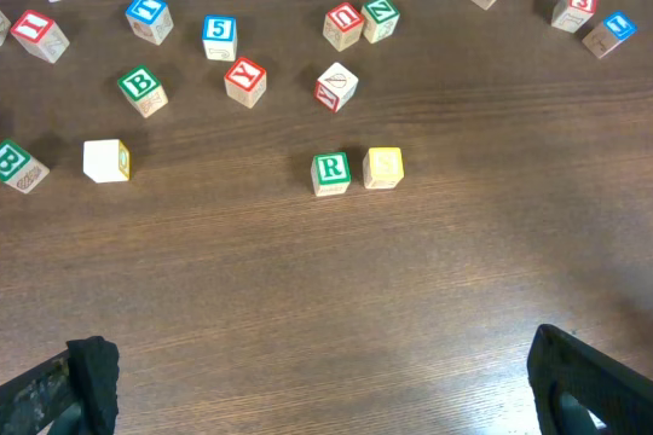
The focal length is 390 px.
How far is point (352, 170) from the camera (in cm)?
39.4
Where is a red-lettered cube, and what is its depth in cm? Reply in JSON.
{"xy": [344, 22], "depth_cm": 40.5}
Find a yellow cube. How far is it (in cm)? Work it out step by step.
Position in the image: (385, 173)
Opposite edges: (364, 167), (402, 167)
Size in the image = 402 − 364 = 38 px
Physical size ≈ 3.5 cm
Depth = focal length × physical size / size in the image = 390 × 3.5 / 38 = 35.9 cm
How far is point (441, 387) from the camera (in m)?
0.35
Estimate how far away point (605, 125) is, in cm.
43.7
